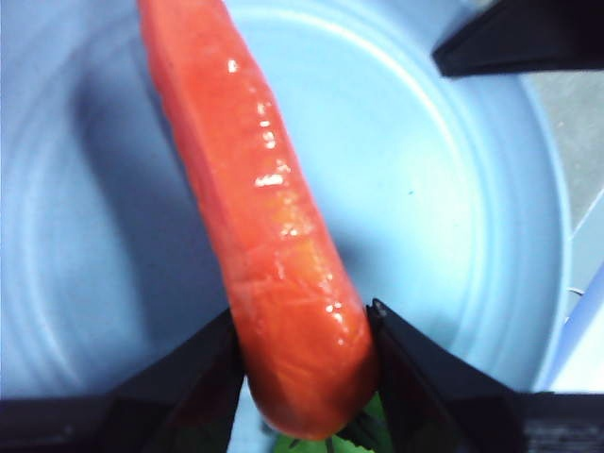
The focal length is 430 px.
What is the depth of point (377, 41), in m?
0.179
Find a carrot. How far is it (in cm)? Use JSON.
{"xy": [294, 301], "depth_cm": 10.3}
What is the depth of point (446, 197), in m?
0.189
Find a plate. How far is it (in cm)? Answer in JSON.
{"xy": [432, 172], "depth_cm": 18.9}
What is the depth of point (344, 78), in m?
0.180
